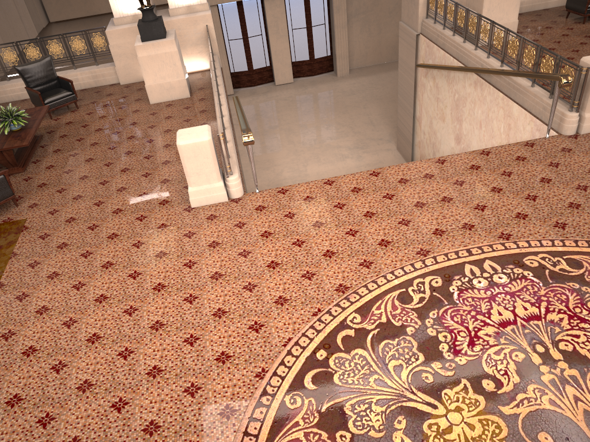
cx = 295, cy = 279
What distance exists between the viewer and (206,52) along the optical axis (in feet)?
31.7

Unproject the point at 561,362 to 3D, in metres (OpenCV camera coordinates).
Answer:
(1.98, 0.62, 3.77)

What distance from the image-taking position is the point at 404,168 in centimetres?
615

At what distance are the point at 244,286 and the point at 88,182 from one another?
11.0ft

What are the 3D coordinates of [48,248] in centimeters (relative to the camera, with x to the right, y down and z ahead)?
(-277, -35, 572)

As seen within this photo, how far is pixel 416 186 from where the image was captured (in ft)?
19.1

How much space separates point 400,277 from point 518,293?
1.01m

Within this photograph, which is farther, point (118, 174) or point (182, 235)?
point (118, 174)

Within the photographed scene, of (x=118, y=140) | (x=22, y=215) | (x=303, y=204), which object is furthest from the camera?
(x=118, y=140)

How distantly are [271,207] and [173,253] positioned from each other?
125cm

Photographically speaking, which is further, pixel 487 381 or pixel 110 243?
pixel 110 243

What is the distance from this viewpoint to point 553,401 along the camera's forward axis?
11.6ft

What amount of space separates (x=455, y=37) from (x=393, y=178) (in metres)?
4.46

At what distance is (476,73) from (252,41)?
33.5 feet

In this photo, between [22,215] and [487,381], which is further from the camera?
[22,215]

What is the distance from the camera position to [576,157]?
232 inches

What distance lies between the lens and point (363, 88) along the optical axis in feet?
52.8

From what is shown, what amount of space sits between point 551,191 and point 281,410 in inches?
150

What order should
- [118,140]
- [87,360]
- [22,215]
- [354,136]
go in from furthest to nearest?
[354,136] → [118,140] → [22,215] → [87,360]

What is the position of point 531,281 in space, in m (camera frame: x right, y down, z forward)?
(2.07, 0.02, 4.45)

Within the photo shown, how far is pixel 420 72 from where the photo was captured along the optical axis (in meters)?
10.4

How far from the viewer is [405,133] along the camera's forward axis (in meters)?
11.9

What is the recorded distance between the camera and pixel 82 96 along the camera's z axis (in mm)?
9520
